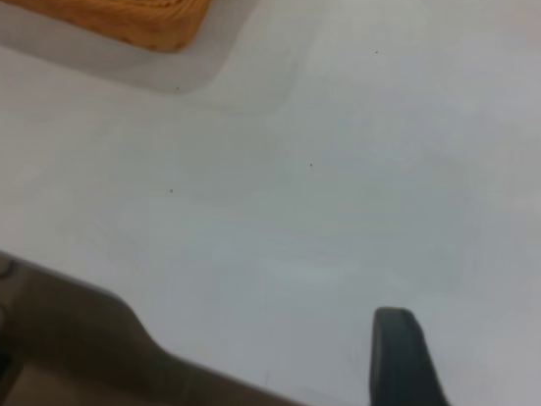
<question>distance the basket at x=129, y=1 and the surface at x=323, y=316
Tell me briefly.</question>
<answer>That's roughly 25.2 cm.</answer>
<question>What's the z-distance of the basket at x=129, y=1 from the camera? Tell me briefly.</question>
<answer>It's roughly 40.0 cm from the lens.</answer>
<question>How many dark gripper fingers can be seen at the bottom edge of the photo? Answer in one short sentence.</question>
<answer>There is one dark gripper finger in view.</answer>
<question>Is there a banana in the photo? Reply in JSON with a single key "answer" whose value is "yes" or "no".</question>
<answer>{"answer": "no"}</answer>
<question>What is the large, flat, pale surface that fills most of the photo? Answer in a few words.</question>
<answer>A white tabletop</answer>
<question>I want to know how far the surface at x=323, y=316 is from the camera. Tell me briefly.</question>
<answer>It's 42.0 cm away.</answer>
